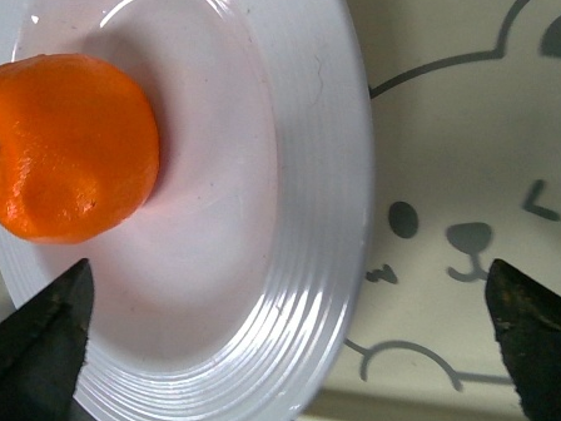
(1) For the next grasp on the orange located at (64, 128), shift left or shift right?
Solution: Left.
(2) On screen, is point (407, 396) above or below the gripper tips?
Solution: Below.
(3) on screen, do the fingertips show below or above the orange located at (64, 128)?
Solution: Below.
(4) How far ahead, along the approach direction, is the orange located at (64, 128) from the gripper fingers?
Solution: 7.1 cm.
